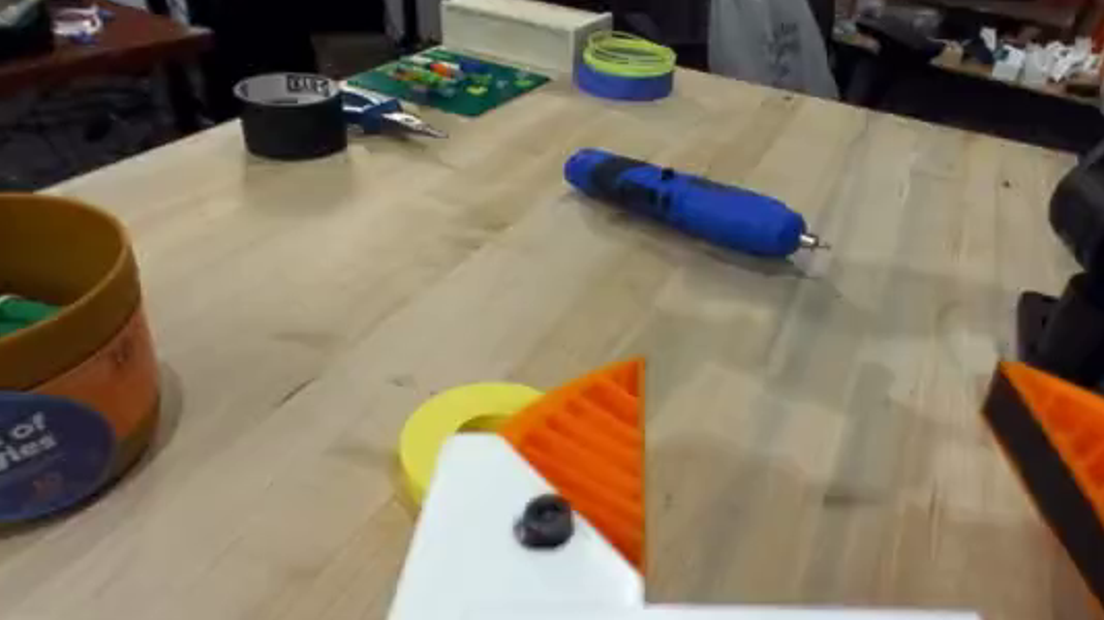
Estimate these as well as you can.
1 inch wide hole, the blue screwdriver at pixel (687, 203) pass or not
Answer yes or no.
no

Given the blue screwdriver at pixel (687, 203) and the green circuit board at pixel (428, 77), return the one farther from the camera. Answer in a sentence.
In terms of distance to the camera, between the blue screwdriver at pixel (687, 203) and the green circuit board at pixel (428, 77) the larger belongs to the green circuit board.

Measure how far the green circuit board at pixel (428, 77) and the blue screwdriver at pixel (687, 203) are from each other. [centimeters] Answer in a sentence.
Taking depth into account, the green circuit board at pixel (428, 77) and the blue screwdriver at pixel (687, 203) are 40.9 centimeters apart.

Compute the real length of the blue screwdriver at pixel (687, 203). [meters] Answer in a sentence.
The longest side of the blue screwdriver at pixel (687, 203) is approximately 0.225 meters.

